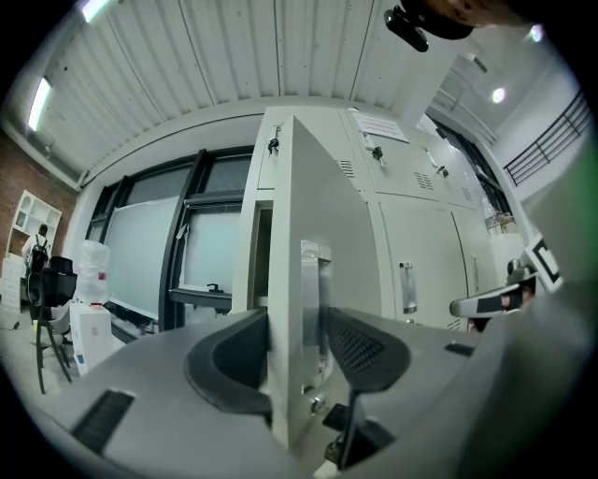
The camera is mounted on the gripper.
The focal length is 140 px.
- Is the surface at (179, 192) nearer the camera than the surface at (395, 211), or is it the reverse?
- the surface at (395, 211)
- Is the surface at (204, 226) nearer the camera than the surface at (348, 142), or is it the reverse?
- the surface at (348, 142)
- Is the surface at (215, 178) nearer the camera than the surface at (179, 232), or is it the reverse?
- the surface at (179, 232)
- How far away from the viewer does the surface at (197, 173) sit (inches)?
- 50.2 inches
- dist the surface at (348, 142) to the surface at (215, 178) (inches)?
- 60.6 inches
